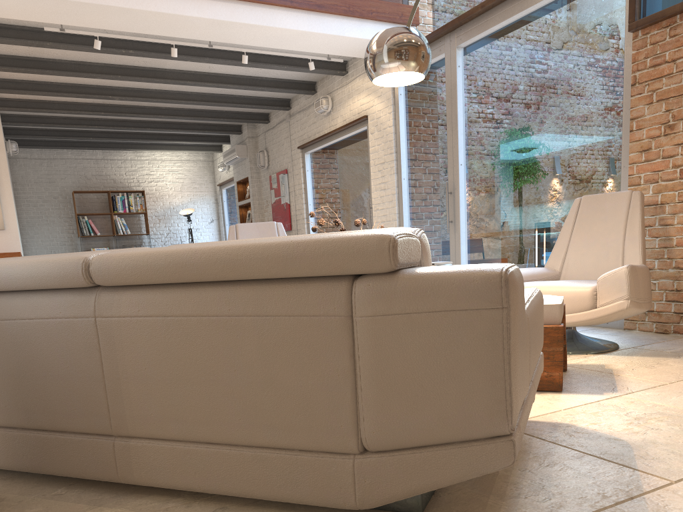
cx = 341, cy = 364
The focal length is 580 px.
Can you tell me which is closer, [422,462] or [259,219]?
[422,462]

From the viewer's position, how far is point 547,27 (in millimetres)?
4680

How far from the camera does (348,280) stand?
4.56 feet

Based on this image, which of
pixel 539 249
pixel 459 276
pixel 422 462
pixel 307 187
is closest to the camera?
pixel 459 276

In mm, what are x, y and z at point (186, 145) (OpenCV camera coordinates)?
(-3102, -4389, 11630)

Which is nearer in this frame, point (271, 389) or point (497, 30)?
point (271, 389)

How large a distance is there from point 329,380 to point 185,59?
6265 millimetres

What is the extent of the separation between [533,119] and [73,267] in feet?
14.6

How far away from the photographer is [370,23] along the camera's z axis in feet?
19.8

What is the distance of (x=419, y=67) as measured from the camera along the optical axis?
268 cm

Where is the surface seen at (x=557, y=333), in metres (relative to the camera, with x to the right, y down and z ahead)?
(0.98, -0.14, 2.64)

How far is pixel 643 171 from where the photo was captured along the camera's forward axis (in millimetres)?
4040

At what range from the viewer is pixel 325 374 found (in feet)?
4.71

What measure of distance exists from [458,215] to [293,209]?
13.3ft

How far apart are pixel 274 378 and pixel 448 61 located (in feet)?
17.3

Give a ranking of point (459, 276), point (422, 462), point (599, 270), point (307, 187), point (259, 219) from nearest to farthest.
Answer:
point (459, 276)
point (422, 462)
point (599, 270)
point (307, 187)
point (259, 219)

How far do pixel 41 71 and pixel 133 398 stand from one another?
21.4ft

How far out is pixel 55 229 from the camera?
1139cm

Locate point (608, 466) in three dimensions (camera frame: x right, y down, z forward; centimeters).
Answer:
(82, 31, 179)

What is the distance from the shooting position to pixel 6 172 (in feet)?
26.5

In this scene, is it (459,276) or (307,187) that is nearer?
(459,276)

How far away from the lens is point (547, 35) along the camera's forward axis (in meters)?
4.69

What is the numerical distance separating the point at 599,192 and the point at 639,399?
2.57 metres
